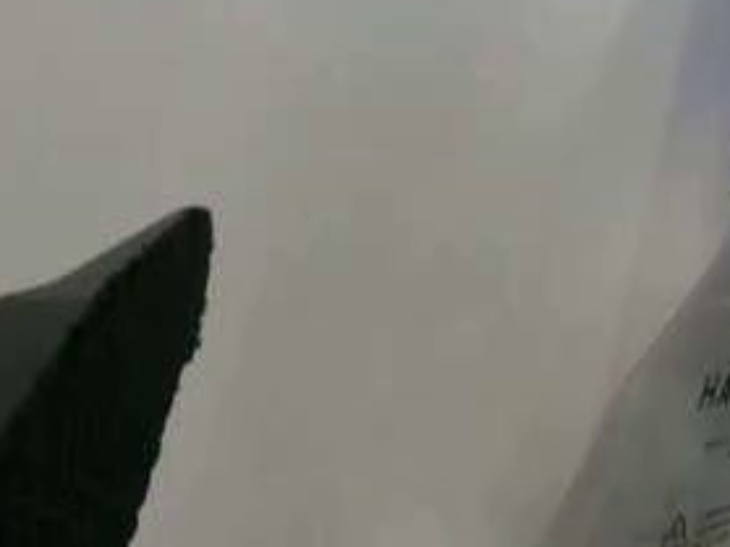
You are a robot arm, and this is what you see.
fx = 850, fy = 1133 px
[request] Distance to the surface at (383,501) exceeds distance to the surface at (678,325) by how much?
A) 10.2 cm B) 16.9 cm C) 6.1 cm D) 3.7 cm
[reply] B) 16.9 cm
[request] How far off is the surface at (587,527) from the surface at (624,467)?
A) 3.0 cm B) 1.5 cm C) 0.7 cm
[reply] A) 3.0 cm
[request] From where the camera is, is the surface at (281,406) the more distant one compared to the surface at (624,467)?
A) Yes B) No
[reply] A) Yes
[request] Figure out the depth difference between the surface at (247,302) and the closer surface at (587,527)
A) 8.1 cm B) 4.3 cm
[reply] A) 8.1 cm
